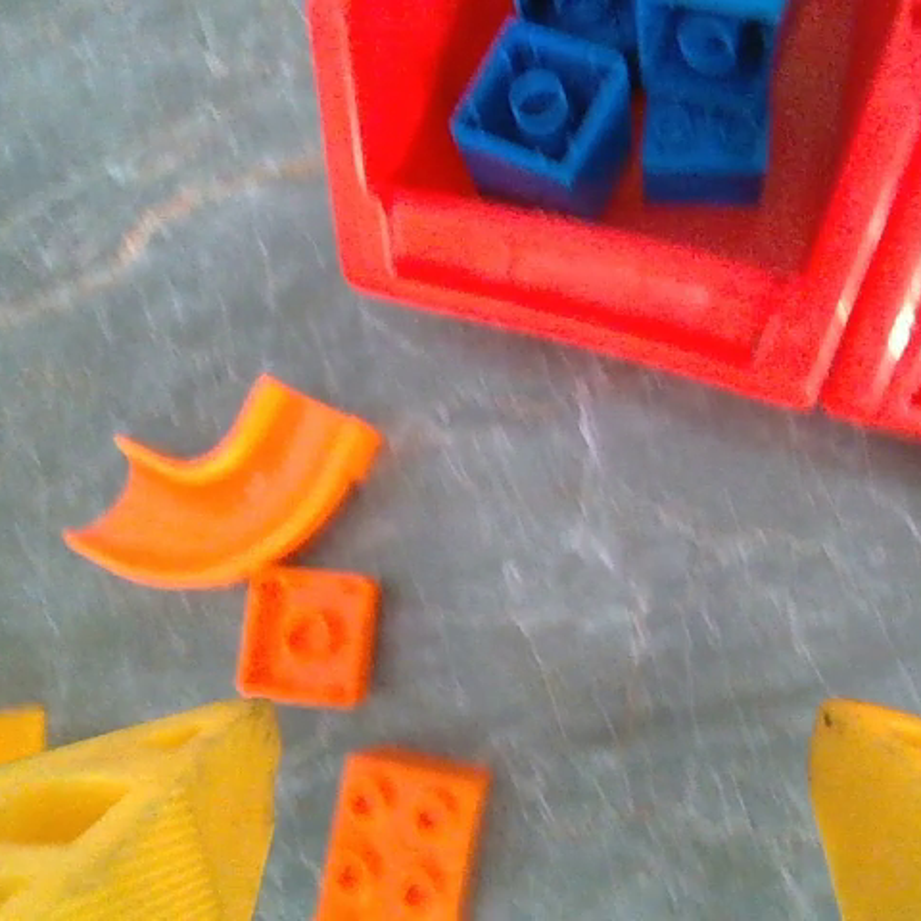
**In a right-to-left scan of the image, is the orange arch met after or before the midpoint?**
After

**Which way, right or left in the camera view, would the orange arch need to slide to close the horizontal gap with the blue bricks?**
Right

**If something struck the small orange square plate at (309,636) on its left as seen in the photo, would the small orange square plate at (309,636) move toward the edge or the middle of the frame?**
The middle

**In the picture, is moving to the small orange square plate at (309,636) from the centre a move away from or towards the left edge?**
Towards

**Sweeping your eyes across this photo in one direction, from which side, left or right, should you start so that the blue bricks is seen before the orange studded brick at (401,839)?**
Right

